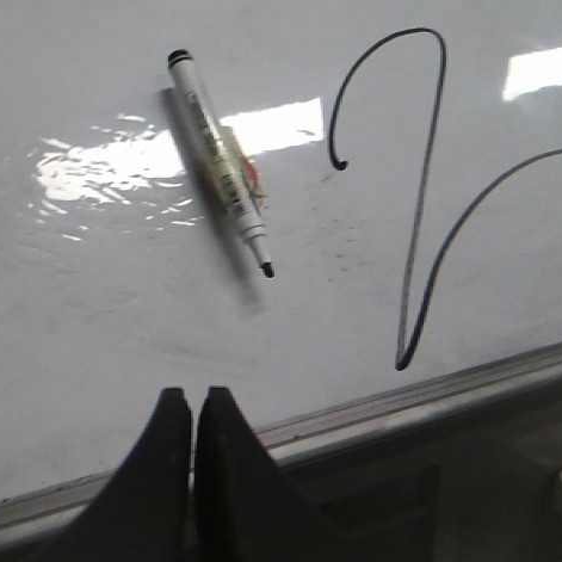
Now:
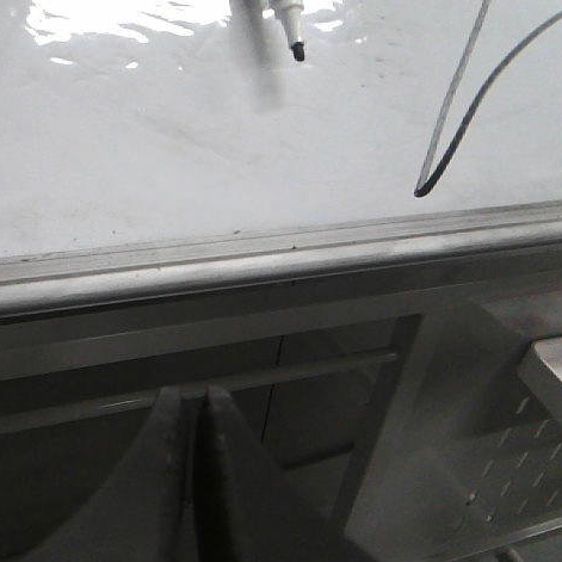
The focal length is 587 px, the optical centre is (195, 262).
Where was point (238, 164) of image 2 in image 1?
[233, 367]
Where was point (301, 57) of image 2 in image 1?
[271, 274]
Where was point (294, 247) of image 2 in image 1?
[296, 436]
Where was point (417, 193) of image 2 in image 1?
[398, 367]
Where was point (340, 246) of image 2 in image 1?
[337, 427]
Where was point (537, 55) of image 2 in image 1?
[478, 227]
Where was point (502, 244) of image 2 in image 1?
[487, 400]
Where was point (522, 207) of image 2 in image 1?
[497, 362]
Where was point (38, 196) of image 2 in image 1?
[66, 427]
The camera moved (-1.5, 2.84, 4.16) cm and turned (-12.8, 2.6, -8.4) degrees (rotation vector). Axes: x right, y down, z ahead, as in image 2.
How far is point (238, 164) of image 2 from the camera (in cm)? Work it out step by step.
Same point in image 1: (233, 367)
Lens distortion: small
Without the rotation = (233, 367) rotated by (12.8, -2.6, 8.4) degrees = (200, 238)
Disparity in y = 238 - 164 = 74 px
Pixels from centre = 238 - 262 = -24 px
Depth = (focal length * move down - pixels from centre * move ahead) / disparity = (587 * 2.84 - (-24) * 4.16) / 74 = (1667.08 - (-99.84)) / 74 = 1766.92 / 74 = 23.9 cm
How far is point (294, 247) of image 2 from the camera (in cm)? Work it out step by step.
Same point in image 1: (296, 436)
Lens distortion: small
Without the rotation = (296, 436) rotated by (12.8, -2.6, 8.4) degrees = (249, 310)
Disparity in y = 310 - 247 = 63 px
Pixels from centre = 310 - 262 = 48 px
Depth = (focal length * move down - pixels from centre * move ahead) / disparity = (587 * 2.84 - 48 * 4.16) / 63 = (1667.08 - 199.68) / 63 = 1467.4 / 63 = 23.3 cm
